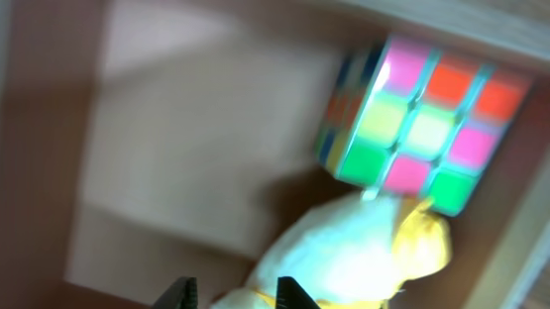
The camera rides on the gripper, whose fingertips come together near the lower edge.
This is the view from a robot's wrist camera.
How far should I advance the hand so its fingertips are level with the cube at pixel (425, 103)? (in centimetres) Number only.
5.0

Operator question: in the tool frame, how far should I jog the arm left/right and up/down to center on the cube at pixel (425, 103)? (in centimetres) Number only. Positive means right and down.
[+7.4, -4.6]

